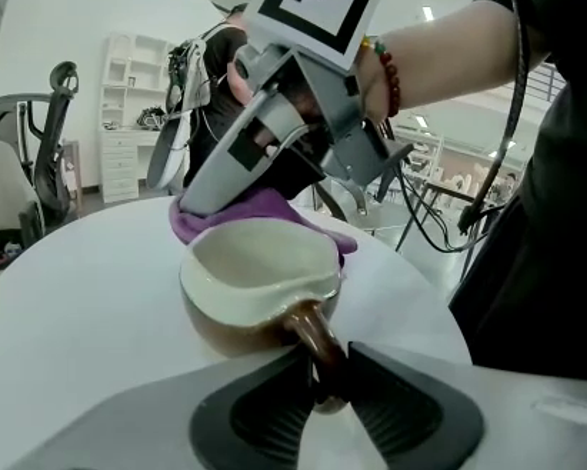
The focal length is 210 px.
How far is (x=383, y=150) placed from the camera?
15.8cm

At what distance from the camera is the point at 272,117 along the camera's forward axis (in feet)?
0.425

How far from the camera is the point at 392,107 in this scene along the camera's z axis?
0.493 feet

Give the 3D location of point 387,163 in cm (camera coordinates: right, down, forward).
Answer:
(7.7, -6.0, 16.2)

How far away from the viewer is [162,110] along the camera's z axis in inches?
93.19

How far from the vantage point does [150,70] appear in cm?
219.8

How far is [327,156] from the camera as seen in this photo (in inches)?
6.19

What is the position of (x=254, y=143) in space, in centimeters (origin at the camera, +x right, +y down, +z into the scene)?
(-2.6, -5.9, 13.4)

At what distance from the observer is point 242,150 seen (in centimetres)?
13.4

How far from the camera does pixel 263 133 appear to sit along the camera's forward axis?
0.437ft

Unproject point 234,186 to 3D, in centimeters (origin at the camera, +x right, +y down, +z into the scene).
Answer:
(-4.1, -3.3, 14.7)

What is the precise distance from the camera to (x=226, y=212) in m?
0.157
